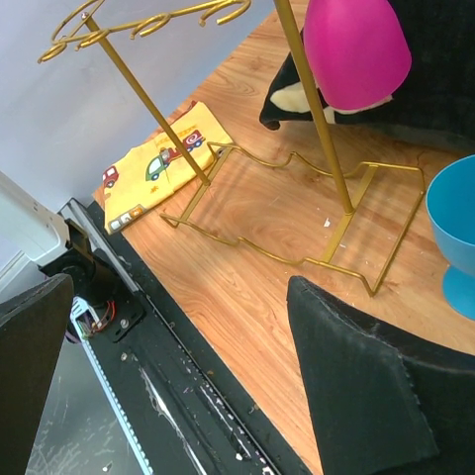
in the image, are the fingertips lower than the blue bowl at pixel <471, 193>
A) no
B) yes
B)
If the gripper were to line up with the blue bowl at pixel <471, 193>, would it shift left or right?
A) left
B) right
B)
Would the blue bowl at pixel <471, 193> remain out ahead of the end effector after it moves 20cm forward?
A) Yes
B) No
B)
